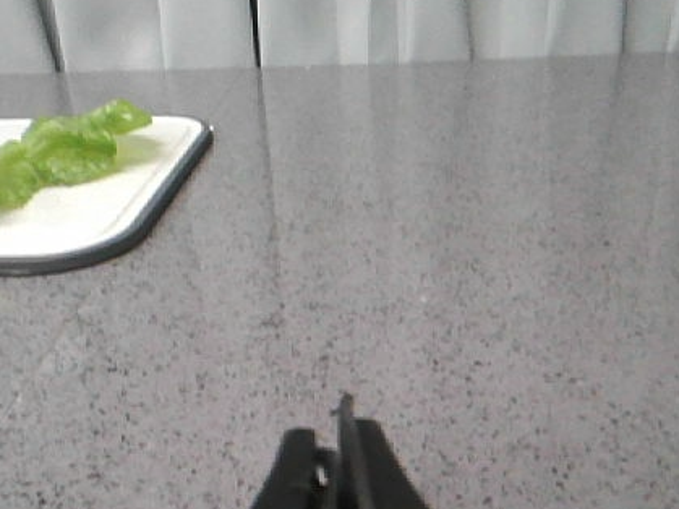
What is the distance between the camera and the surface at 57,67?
30.8 in
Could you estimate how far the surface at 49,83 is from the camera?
29.0 in
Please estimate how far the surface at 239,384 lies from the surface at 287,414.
1.0 in
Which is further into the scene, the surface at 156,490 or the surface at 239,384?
the surface at 239,384
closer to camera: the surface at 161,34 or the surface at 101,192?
the surface at 101,192
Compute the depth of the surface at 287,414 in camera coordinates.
10.6 in
